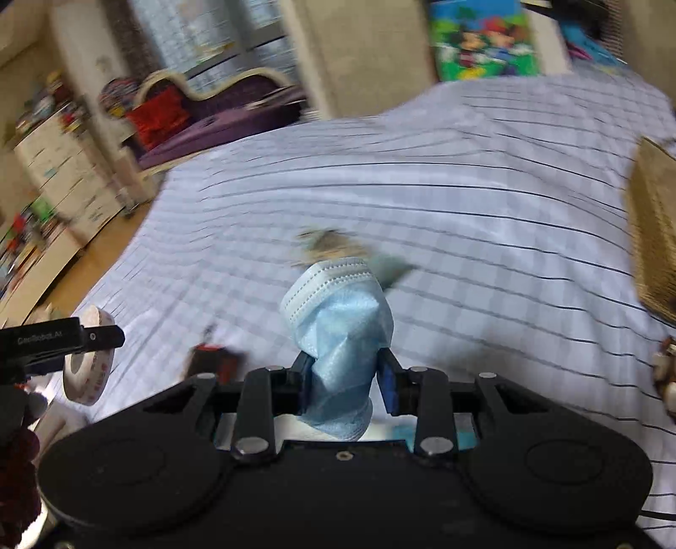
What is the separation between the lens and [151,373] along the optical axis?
36.3 cm

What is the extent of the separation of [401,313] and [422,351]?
0.048 metres

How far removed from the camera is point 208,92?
1.837 metres

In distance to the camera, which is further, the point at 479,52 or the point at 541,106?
the point at 479,52

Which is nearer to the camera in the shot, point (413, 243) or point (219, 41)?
point (413, 243)

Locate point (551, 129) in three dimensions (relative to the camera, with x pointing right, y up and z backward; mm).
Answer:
(324, 235, -381)

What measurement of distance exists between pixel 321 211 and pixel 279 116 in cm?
105.3

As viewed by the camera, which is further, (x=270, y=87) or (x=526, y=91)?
(x=270, y=87)

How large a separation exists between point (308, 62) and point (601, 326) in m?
0.935

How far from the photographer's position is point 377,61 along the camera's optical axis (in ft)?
2.279

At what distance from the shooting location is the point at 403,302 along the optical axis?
319 millimetres

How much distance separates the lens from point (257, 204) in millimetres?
583

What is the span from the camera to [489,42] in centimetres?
53.3

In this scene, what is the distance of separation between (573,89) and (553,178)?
0.253m

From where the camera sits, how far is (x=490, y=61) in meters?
0.556

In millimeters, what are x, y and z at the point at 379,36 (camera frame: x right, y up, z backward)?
(83, 621, -636)

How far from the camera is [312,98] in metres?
0.862

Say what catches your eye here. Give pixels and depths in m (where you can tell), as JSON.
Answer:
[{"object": "crumpled light-blue face mask", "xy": [338, 334], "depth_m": 0.116}, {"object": "purple chaise", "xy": [220, 114]}]
